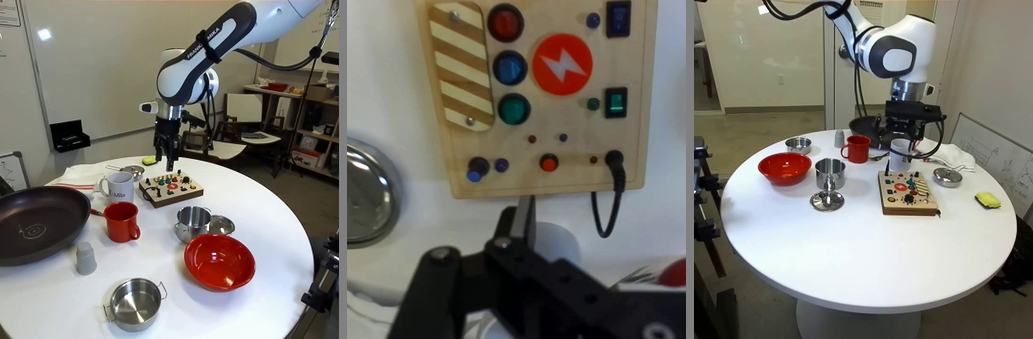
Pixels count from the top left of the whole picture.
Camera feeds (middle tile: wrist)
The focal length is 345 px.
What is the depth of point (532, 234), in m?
0.134
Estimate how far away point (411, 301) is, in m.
0.089
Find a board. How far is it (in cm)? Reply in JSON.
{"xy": [563, 178], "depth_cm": 26.1}
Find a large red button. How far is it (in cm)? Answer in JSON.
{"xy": [505, 24], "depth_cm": 21.0}
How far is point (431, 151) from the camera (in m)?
0.278
